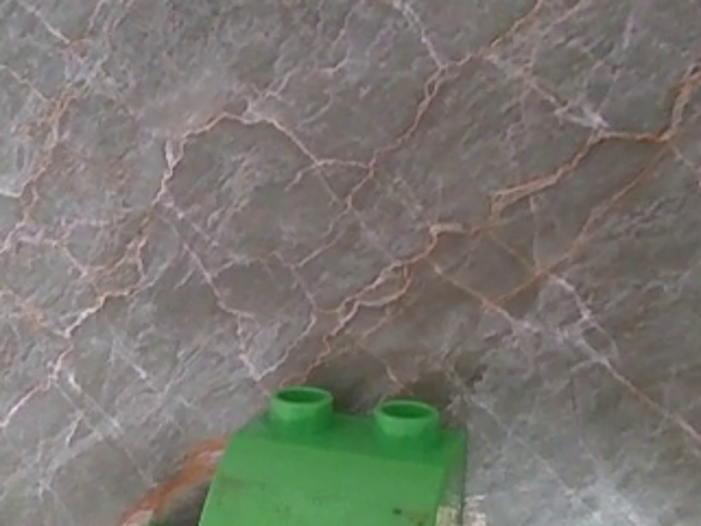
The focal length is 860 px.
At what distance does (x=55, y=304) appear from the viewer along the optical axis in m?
0.15

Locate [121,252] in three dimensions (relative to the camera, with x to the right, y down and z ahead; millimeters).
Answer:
(-38, -2, 141)

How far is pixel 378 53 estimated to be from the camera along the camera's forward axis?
0.12 m

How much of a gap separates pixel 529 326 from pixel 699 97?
37 millimetres

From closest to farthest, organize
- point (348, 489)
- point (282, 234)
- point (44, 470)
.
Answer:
point (348, 489) → point (282, 234) → point (44, 470)

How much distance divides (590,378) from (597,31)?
0.154ft

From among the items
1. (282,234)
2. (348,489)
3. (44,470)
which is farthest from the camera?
(44,470)

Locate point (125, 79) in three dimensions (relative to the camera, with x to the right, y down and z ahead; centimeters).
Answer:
(-3.5, -2.9, 13.6)

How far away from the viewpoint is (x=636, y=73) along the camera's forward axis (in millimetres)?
113

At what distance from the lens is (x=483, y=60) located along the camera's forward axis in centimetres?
11.9

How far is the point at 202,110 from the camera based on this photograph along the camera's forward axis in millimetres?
133

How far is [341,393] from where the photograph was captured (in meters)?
0.13

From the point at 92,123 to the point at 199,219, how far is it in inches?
0.95

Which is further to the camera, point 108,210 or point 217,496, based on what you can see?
point 108,210

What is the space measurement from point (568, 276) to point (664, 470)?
30 mm

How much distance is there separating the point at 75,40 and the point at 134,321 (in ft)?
0.15

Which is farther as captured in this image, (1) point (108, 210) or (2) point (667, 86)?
(1) point (108, 210)

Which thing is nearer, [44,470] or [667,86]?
[667,86]

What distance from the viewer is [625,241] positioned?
0.379 ft

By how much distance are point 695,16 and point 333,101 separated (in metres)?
0.05

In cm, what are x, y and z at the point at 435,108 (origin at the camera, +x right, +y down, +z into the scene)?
(1.2, -2.2, 12.2)

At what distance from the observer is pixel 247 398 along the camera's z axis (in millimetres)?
137

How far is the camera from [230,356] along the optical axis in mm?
137
